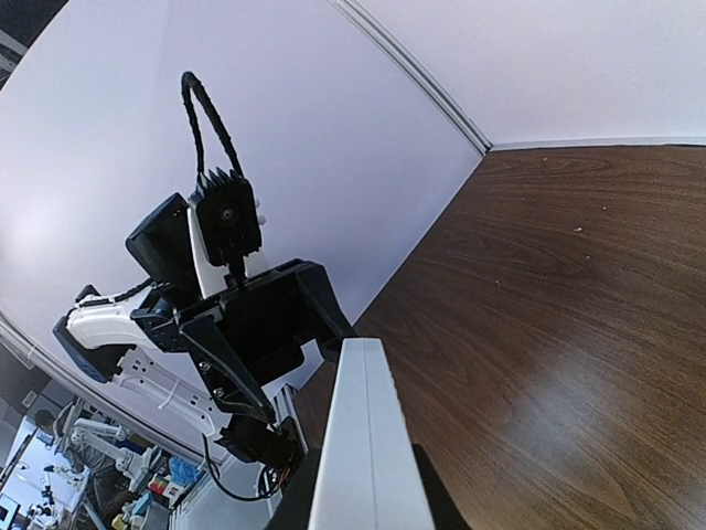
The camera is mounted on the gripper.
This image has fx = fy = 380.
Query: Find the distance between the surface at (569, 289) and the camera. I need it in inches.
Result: Depth: 15.9 in.
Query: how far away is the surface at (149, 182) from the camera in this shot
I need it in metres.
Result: Approximately 0.640 m.
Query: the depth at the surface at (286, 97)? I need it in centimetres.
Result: The depth is 69.4 cm.
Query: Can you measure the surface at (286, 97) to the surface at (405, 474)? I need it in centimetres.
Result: Straight line: 74.9 cm.
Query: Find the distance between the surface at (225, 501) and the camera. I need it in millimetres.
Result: I'd say 664 mm.
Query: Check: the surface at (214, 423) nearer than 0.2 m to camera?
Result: no
